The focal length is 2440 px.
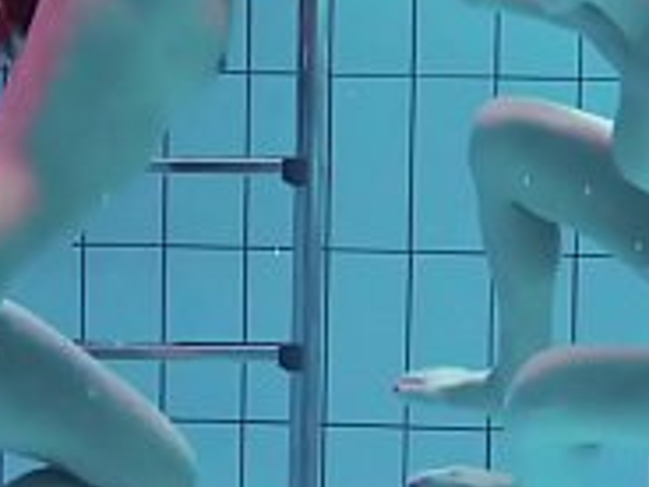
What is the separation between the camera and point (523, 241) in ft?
11.8

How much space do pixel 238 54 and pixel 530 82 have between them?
0.71 metres

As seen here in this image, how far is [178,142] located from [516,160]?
8.21 ft

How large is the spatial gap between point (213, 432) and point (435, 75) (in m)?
1.02

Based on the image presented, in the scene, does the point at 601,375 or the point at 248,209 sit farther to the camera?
the point at 248,209

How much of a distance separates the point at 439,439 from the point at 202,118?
0.96 m

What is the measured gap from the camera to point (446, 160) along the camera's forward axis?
5.92m

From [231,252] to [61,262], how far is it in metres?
0.41

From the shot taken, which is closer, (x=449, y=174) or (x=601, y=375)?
(x=601, y=375)

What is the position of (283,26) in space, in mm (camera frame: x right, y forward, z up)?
(-98, 5866, 519)

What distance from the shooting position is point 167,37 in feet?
10.3

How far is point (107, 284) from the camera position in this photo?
5889 mm

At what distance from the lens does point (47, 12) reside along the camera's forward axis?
10.4 feet

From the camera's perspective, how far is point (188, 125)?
19.3ft

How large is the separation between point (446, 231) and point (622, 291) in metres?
0.45

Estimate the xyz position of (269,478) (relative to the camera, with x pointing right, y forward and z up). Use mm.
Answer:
(-132, 5885, -567)

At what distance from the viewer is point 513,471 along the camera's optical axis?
3482 mm

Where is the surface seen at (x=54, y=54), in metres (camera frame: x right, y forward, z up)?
(-0.35, 3.13, 0.24)

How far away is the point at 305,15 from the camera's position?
5.11 meters

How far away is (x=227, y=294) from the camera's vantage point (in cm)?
589
